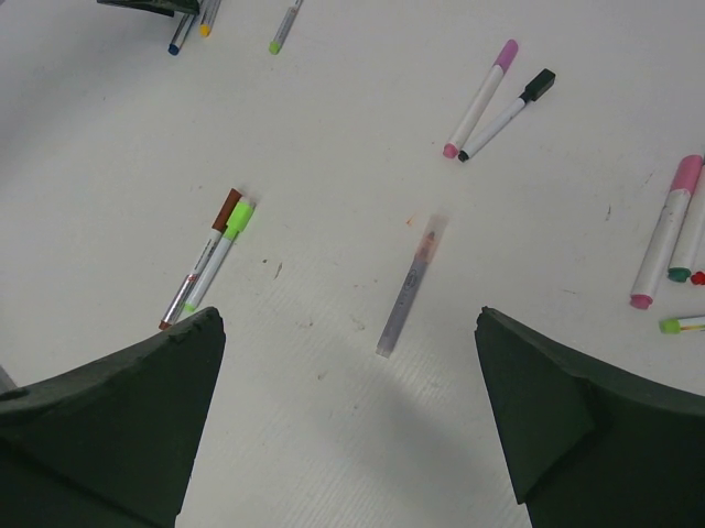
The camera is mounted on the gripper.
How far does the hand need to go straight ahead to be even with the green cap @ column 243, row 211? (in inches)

Only counting the approach direction, the green cap @ column 243, row 211 is forward of the fingertip plane by 7.9 in.

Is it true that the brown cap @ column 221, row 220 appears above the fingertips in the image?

Yes.

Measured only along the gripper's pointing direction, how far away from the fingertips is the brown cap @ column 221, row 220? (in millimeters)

The forward offset of the brown cap @ column 221, row 220 from the gripper's fingertips along the gripper's axis is 197 mm.

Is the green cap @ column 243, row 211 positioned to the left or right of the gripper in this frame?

The side of the gripper that the green cap @ column 243, row 211 is on is the left.

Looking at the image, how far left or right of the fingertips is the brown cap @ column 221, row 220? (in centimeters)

The arm's lateral step to align the jaws with the brown cap @ column 221, row 220 is 11.9 cm to the left.

